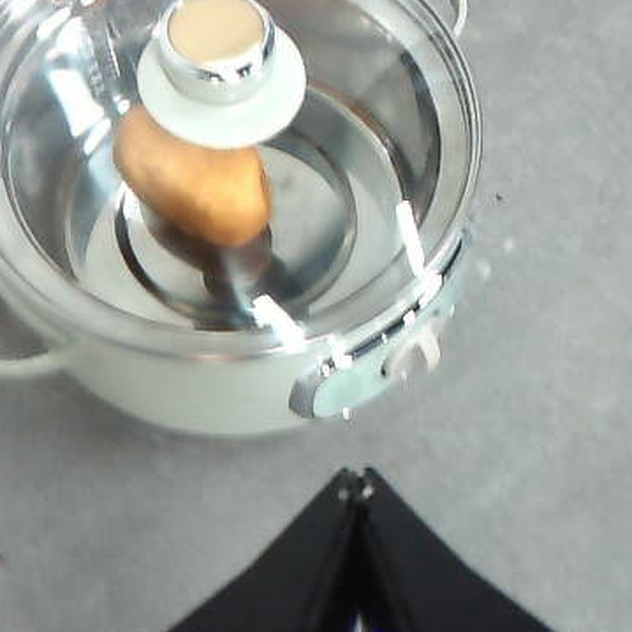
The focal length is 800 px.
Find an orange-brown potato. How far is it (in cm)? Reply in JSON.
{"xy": [212, 192], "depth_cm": 39.4}
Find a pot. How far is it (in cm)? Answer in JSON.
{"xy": [270, 333], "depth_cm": 33.6}
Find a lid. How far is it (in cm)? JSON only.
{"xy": [330, 87], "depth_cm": 46.3}
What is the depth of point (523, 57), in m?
0.57
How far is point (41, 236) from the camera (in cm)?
36.8
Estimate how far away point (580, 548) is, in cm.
44.8
